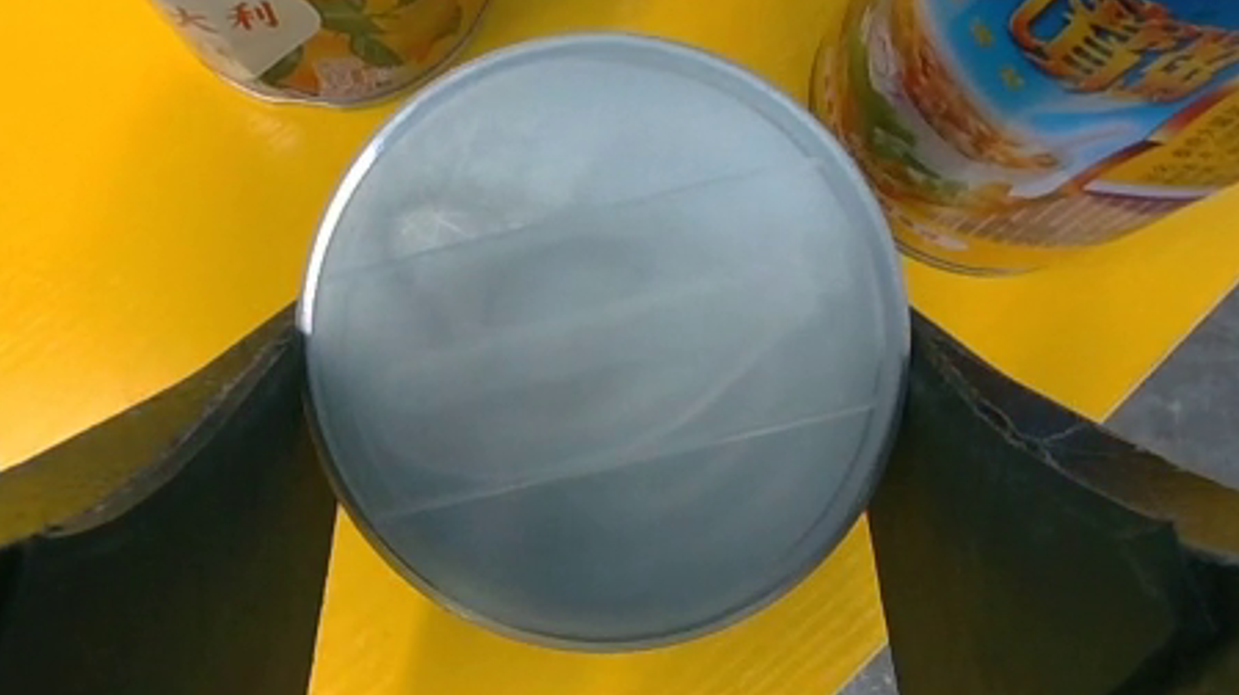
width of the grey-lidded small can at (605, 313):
6.6 centimeters
